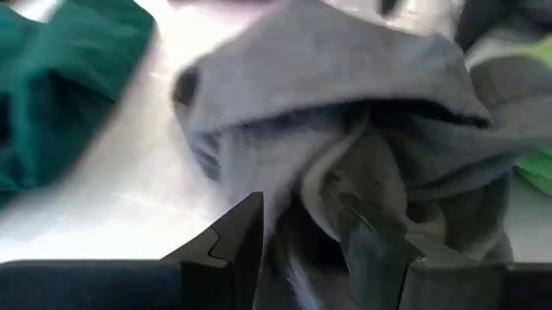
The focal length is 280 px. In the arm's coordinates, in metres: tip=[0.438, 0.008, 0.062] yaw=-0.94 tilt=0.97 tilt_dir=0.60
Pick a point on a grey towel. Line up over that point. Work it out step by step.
Grey towel: at (288, 111)
Spot straight below the gripper: (296, 234)
Offset right in the image ≈ -0.005 m
Offset up in the image ≈ 0.047 m
Image right, in the arm's axes = (cos(yaw), sin(yaw)) = (cos(-0.94), sin(-0.94)) = (0.590, -0.808)
Image up, in the arm's axes = (-sin(yaw), cos(yaw)) = (0.808, 0.590)
Move = offset right * image right + offset up * image up = -0.005 * (0.590, -0.808) + 0.047 * (0.808, 0.590) = (0.035, 0.032) m
Goal = tip + move = (0.438, 0.008) + (0.035, 0.032) = (0.473, 0.040) m
Length of the move = sqrt(0.035^2 + 0.032^2) = 0.047 m
Lined up before the move (within 0.02 m)? 0.047 >= 0.02, so no
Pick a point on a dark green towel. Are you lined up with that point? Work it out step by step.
Dark green towel: at (70, 57)
Spot straight below the gripper: (296, 234)
Offset right in the image ≈ -0.139 m
Offset up in the image ≈ 0.103 m
Image right, in the arm's axes = (cos(yaw), sin(yaw)) = (cos(-0.94), sin(-0.94)) = (0.590, -0.808)
Image up, in the arm's axes = (-sin(yaw), cos(yaw)) = (0.808, 0.590)
Move = offset right * image right + offset up * image up = -0.139 * (0.590, -0.808) + 0.103 * (0.808, 0.590) = (0.001, 0.173) m
Goal = tip + move = (0.438, 0.008) + (0.001, 0.173) = (0.439, 0.181) m
Length of the move = sqrt(0.001^2 + 0.173^2) = 0.173 m
Lined up (within 0.02 m)? 0.173 >= 0.02, so no
